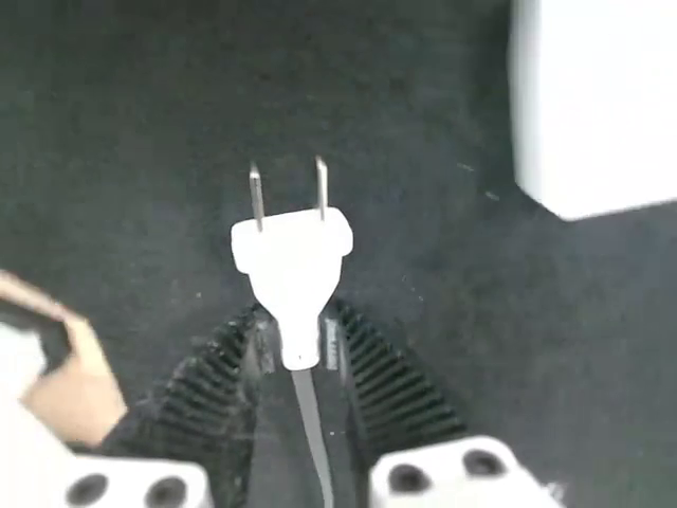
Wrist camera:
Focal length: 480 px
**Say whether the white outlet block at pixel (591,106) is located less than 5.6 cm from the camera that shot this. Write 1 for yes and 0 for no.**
0

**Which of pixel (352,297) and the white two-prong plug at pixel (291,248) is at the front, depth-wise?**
The white two-prong plug at pixel (291,248)

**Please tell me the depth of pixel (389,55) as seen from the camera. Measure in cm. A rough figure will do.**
11 cm

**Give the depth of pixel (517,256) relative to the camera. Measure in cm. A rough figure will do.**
13 cm

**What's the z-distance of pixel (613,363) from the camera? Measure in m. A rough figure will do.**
0.15 m

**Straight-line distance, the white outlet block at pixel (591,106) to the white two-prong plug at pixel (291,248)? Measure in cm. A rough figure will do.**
7 cm

